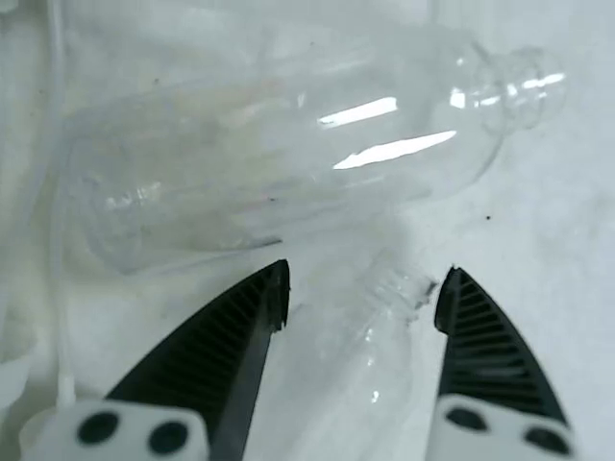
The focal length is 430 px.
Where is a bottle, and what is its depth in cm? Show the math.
Pixel: (223, 165)
Edge pixels: (78, 202), (564, 78)
Size in pixels = √((564 - 78)² + (202 - 78)²) = 502 px
True size ≈ 15.6 cm
Distance from the camera = focal length × true size / size in pixels = 430 × 15.6 / 502 = 13.4 cm
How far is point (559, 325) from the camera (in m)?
0.150
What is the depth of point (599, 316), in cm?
15.2
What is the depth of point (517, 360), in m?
0.094
